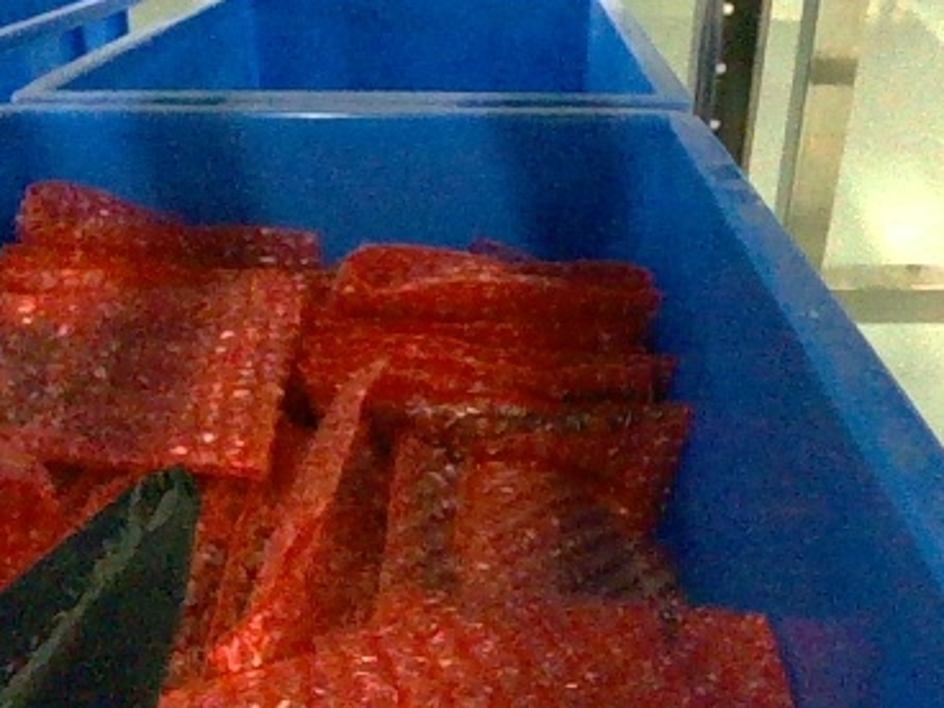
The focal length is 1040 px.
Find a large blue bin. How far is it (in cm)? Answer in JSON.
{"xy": [286, 50], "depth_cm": 95.9}
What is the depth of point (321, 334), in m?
0.417
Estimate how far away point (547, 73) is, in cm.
96.5
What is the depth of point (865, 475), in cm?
21.4
